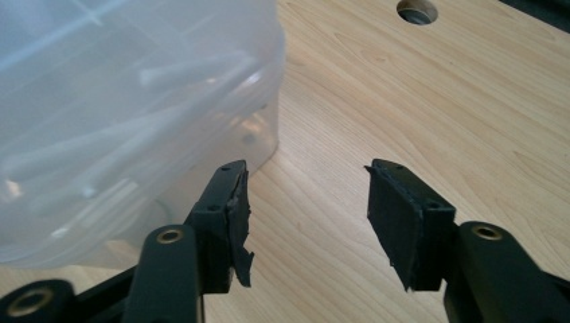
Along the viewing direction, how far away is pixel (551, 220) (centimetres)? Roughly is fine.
Estimated at 24 cm.
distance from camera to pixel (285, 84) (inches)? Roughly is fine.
Roughly 12 in.
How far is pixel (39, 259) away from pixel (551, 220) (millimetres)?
Just about 349 mm.
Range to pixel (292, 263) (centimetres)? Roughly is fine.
Roughly 23 cm from the viewpoint.
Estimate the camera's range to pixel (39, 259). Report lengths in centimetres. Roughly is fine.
It's about 13 cm away.
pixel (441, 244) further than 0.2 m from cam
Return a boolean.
False
